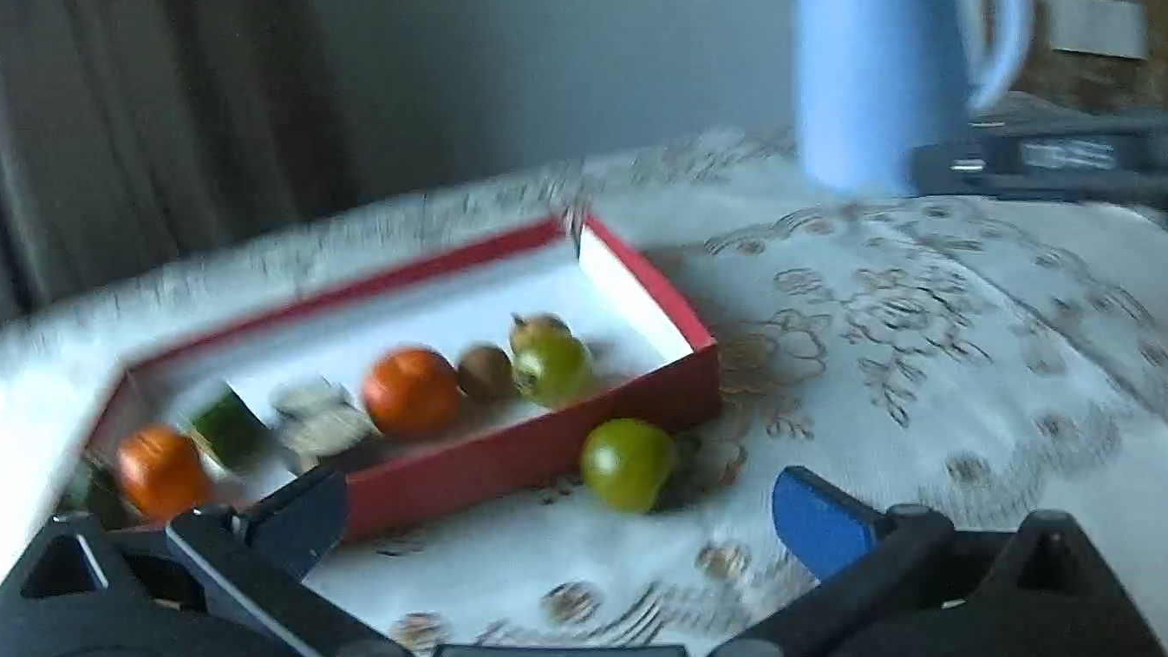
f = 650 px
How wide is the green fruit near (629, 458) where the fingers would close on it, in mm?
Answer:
I'd put it at 32 millimeters.
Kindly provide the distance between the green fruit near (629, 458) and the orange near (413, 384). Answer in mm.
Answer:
It's about 107 millimeters.
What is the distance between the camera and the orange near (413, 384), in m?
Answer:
Roughly 0.272 meters from the viewpoint.
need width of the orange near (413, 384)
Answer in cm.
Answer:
4.2 centimeters or so.
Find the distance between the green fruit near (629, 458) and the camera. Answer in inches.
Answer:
It's 8.4 inches away.
